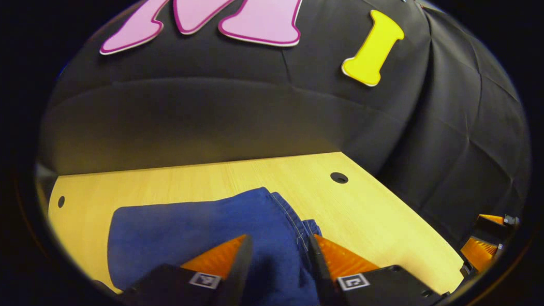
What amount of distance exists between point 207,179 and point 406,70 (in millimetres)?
655

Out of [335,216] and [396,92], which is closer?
[335,216]

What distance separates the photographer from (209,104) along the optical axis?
23.5 cm

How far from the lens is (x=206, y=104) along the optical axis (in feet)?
0.761

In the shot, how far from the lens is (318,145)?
1.374 feet

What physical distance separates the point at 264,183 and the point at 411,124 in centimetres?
61.4

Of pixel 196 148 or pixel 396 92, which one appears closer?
pixel 196 148

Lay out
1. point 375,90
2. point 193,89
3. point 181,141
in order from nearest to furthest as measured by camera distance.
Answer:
point 193,89
point 181,141
point 375,90

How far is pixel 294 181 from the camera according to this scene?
36.8 centimetres

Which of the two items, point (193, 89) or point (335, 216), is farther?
point (335, 216)

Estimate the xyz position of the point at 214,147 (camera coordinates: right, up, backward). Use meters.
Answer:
(-0.114, 0.013, -0.312)

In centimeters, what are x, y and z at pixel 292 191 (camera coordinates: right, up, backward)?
(4.3, -9.3, -34.2)

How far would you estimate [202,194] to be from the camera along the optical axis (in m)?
0.284

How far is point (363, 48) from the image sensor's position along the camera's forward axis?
0.809 ft

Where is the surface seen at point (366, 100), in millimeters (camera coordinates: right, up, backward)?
(235, 157, -352)

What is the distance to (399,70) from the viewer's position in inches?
12.45

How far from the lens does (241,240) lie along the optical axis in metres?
0.119

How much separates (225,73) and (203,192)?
23.7 centimetres

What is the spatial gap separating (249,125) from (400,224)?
43.9 centimetres

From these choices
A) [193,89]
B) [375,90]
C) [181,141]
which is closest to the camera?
[193,89]

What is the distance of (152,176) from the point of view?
0.941ft

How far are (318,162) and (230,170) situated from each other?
0.245 m

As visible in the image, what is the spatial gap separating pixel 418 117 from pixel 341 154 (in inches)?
14.98
